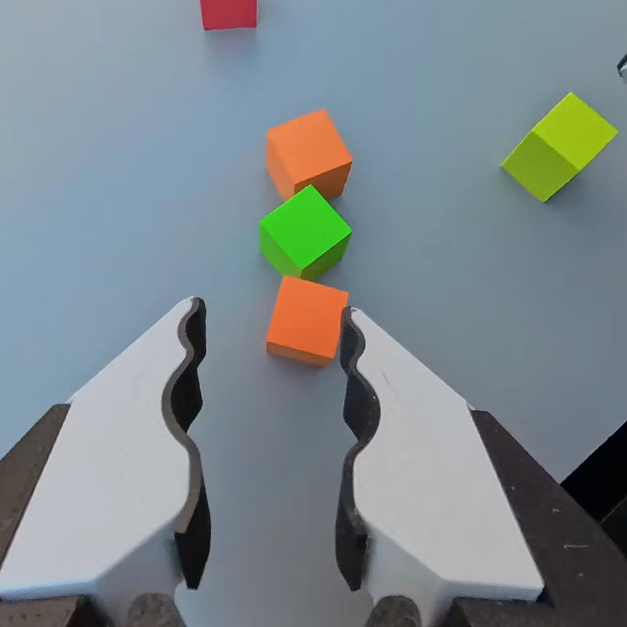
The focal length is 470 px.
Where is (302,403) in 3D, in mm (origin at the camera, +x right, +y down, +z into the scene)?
(-5, 37, 186)

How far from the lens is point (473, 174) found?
22.5 centimetres

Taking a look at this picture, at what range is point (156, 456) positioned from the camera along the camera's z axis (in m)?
0.078

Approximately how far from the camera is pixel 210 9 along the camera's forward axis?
0.222 metres

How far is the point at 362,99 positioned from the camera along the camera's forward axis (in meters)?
0.230

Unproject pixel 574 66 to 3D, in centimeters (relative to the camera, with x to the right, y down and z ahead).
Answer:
(12.3, -11.6, 24.8)

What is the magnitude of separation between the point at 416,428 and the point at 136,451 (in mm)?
52

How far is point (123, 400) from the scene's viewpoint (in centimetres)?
9.1

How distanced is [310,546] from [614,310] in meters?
0.163

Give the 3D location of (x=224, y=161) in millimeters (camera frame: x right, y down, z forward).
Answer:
(-40, -65, 213)

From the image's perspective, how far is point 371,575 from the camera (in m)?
0.071

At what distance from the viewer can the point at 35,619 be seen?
2.09 inches

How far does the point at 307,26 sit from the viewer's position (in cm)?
23.8

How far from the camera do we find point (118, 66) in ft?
0.722
